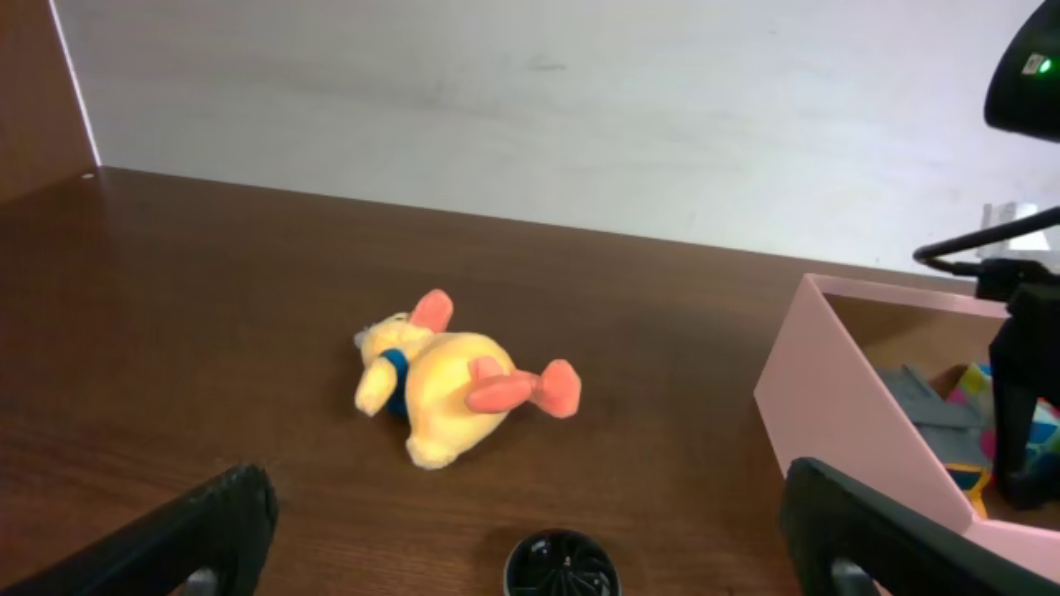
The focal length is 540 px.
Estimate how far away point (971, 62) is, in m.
0.502
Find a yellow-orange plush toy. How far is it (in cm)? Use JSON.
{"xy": [443, 378], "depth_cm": 29.8}
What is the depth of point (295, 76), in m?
0.564
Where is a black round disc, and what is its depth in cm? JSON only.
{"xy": [557, 563], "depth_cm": 24.2}
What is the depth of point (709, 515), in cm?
30.0
